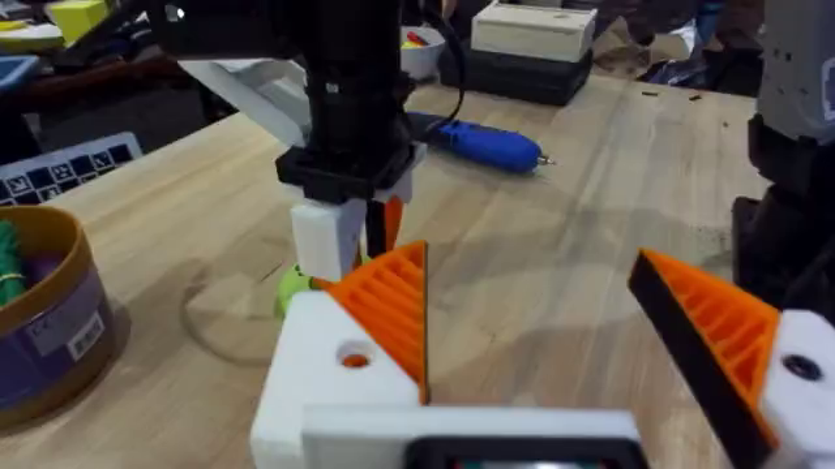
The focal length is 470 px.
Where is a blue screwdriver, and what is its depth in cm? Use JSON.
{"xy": [500, 149], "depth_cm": 57.8}
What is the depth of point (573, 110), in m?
0.762
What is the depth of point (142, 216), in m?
0.523
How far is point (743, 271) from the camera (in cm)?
42.0
